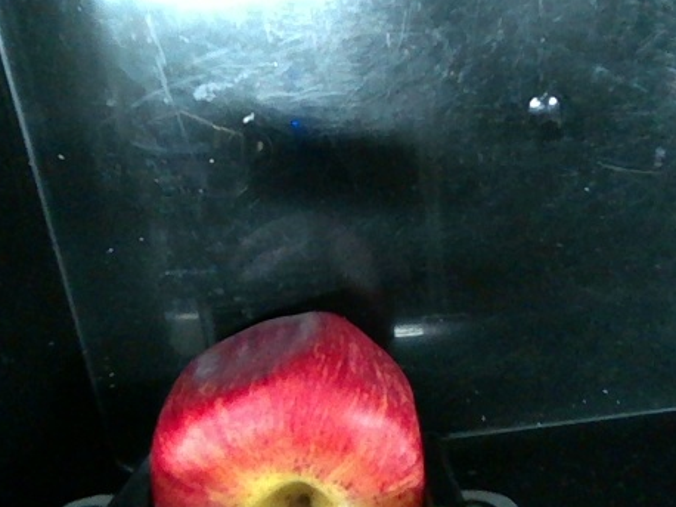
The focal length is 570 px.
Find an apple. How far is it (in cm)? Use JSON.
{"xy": [287, 450], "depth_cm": 12.0}
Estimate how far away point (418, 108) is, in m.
0.161
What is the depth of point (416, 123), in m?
0.162
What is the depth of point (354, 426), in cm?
12.2
